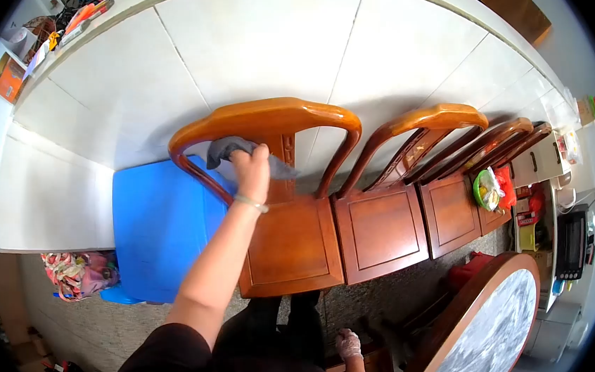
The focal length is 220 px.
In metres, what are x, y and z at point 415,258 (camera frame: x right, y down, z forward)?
(0.536, 0.325, 0.831)

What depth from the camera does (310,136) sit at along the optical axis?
0.686m

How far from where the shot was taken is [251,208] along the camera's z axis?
1.073 feet

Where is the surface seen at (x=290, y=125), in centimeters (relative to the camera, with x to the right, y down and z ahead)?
(-1.2, -10.5, 36.3)

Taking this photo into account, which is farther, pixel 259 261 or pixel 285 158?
pixel 259 261

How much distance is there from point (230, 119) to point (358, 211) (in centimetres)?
68.7

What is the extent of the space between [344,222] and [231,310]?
0.928 m

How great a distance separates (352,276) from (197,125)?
77.9 cm

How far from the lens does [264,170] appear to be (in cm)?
33.3

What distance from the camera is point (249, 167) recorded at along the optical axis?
32.9cm

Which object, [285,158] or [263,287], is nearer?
[285,158]

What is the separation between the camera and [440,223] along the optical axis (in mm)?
871

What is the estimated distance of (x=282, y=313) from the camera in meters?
1.145

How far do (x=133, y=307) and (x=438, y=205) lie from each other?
7.172 feet

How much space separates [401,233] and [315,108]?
0.745 metres

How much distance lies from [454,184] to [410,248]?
43.8 centimetres

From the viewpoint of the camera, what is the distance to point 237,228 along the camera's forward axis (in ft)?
1.035

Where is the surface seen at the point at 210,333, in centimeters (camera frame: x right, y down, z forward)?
(-12.7, 21.7, 24.4)

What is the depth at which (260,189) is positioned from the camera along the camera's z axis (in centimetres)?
33.1

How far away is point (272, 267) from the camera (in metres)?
0.785
